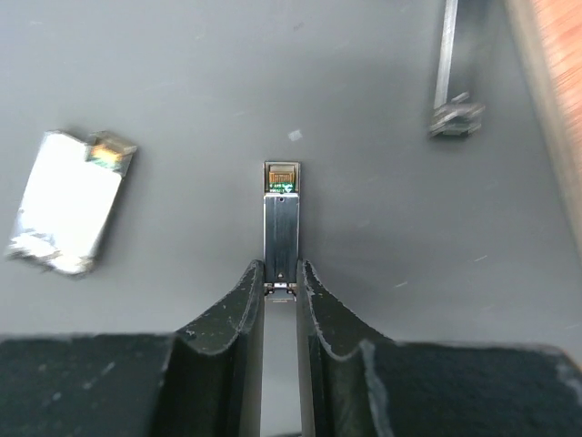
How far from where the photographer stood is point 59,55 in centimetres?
12.1

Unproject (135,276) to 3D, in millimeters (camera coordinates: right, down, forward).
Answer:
(-67, 24, 153)

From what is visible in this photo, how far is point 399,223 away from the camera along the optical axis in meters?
0.145

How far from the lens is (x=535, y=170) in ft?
0.446

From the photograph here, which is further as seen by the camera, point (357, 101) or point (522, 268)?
point (522, 268)

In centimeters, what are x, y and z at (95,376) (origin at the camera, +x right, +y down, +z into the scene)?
(-1.8, 1.4, 3.2)

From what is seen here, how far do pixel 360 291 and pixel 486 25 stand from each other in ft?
0.358

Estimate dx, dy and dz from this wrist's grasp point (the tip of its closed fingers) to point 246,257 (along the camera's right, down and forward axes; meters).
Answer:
(-0.015, -0.005, 0.001)

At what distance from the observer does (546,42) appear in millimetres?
111

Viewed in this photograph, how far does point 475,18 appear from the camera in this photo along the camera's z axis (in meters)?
0.114

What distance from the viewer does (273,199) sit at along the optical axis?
0.135m

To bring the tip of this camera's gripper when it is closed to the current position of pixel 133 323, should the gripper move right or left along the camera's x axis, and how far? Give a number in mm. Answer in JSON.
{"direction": "left", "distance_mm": 69}

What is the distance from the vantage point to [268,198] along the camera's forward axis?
0.441 ft

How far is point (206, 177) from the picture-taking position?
0.137 m

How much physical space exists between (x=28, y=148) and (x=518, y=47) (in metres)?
0.180

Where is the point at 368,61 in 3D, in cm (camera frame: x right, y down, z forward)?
(2.7, -5.5, 12.2)

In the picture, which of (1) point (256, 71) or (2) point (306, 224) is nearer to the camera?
(1) point (256, 71)

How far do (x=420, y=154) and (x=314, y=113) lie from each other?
0.043m

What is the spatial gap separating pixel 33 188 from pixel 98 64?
5.3 centimetres

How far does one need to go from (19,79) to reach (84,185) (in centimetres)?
4.2

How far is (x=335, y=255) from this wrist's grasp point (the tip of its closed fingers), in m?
0.023

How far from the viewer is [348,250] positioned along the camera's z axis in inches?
5.88

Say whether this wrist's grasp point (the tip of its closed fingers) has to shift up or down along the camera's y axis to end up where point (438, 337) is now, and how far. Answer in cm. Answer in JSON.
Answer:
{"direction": "down", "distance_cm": 3.4}

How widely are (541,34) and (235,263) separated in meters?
0.134
